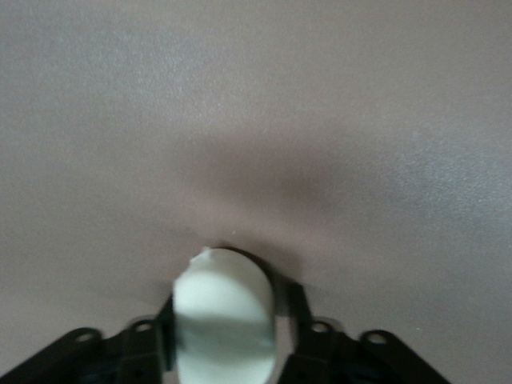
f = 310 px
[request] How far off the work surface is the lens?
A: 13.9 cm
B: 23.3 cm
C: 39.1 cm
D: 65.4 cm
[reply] A
